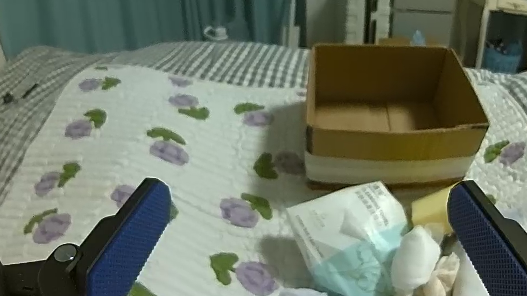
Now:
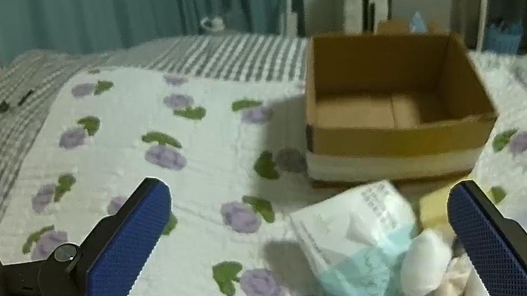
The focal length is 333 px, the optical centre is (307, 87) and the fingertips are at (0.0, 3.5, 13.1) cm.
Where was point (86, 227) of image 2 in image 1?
[88, 215]
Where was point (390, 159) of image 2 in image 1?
[384, 163]
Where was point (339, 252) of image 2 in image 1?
[332, 246]
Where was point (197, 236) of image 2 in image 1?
[196, 227]
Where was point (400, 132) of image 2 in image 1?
[394, 136]
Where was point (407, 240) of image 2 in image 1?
[398, 237]
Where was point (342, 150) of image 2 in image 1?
[339, 152]
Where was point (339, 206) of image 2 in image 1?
[334, 203]
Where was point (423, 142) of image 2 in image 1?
[417, 147]
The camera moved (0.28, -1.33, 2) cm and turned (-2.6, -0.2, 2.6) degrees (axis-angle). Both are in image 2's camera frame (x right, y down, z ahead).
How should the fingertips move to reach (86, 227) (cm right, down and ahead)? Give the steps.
Match in image 1: (88, 215)
Lens distortion: too large to triangulate
Depth by eye ≈ 23.6 cm
Right of the camera ≈ -20.2 cm
Down from the camera ≈ 12.8 cm
From the fingertips = (right, down, depth) − fingertips = (-20.2, 12.8, 23.6) − (0.0, 3.5, 13.1) = (-20.2, 9.3, 10.5) cm
Between the fingers? no
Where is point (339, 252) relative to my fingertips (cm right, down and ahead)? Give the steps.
Match in image 1: (332, 246)
Lens distortion: too large to triangulate
Depth by eye ≈ 26.4 cm
Right of the camera ≈ 2.8 cm
Down from the camera ≈ 14.3 cm
From the fingertips = (right, down, depth) − fingertips = (2.8, 14.3, 26.4) − (0.0, 3.5, 13.1) = (2.8, 10.8, 13.3) cm
Between the fingers? no
